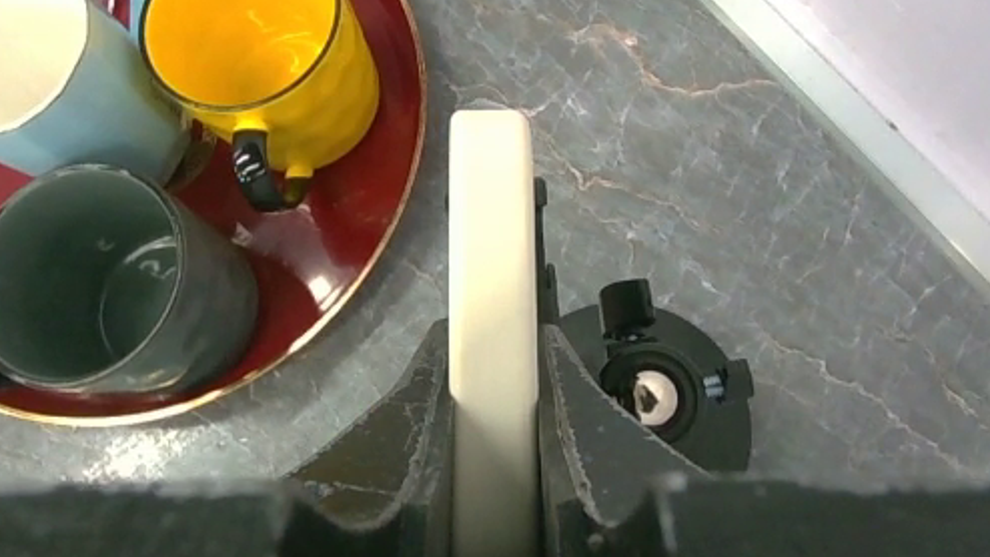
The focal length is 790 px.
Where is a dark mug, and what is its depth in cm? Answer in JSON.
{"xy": [103, 289], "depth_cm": 37.8}
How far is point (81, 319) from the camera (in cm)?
36.3
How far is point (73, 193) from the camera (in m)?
0.322
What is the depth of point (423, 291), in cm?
38.3
